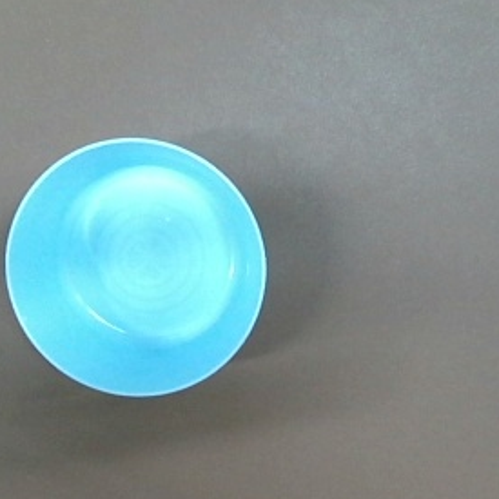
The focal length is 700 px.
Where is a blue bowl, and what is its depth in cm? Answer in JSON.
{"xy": [133, 242], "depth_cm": 36.6}
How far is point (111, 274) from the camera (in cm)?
36.9
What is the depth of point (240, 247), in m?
0.36
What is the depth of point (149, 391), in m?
0.34
